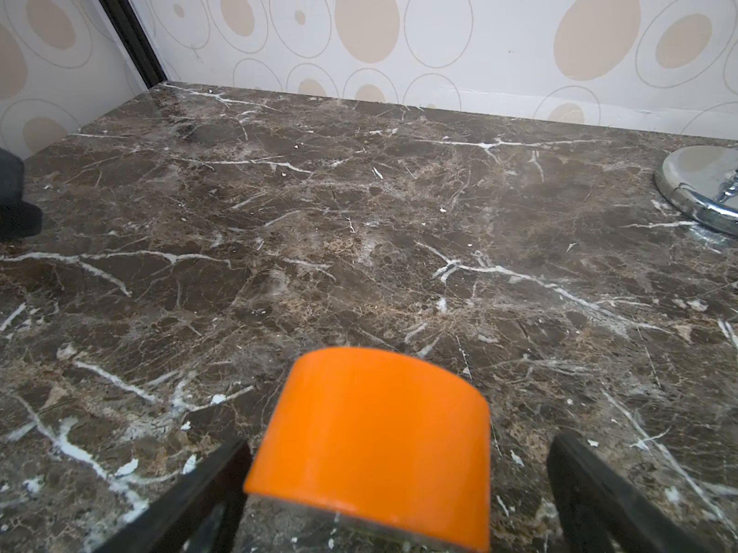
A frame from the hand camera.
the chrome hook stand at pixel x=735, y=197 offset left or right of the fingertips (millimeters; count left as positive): -352
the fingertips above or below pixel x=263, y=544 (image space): above
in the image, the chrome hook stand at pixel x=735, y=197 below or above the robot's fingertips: above
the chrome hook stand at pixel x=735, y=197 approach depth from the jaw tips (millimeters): 268
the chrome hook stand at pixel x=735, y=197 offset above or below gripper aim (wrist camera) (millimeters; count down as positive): -10
